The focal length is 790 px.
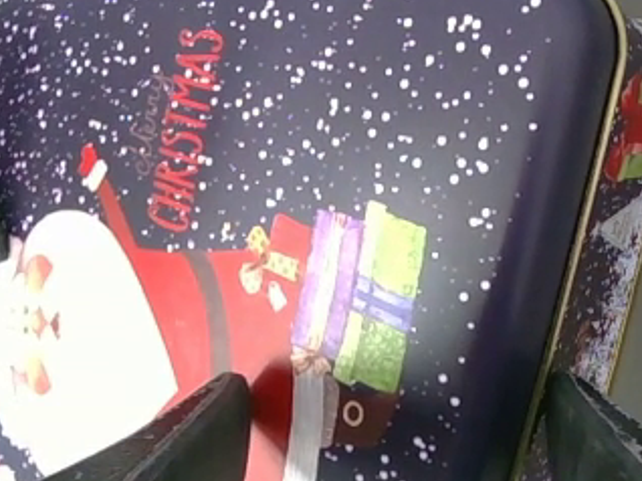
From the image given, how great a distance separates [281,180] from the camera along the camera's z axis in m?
0.149

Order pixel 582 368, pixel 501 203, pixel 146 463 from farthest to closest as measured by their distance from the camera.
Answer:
pixel 582 368 → pixel 501 203 → pixel 146 463

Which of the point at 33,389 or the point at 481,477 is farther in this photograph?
the point at 33,389

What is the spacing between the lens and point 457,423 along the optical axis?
0.126 m

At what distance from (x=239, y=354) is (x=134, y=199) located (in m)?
0.043

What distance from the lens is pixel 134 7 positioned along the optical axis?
175mm

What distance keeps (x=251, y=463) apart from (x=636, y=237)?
0.287 ft

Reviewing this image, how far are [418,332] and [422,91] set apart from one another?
0.129 feet

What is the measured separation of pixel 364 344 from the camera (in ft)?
0.449

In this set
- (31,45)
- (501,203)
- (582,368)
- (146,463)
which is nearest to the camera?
(146,463)

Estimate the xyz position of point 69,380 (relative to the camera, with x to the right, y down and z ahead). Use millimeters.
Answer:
(-58, 33, 191)

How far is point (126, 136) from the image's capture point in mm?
176

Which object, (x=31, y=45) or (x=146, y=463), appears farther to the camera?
(x=31, y=45)

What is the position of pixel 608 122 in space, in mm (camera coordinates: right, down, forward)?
(45, -19, 121)

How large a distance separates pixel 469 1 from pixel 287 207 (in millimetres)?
49

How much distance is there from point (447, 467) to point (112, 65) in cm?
11.2

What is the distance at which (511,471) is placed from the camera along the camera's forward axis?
131 mm

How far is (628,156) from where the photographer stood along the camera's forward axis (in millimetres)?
133

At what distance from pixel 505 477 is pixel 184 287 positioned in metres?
0.075

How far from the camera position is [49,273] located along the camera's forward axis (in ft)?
0.638

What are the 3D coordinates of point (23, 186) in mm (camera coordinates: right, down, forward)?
(-71, -13, 201)

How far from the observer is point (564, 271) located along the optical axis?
0.125m

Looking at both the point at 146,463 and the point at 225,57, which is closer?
the point at 146,463
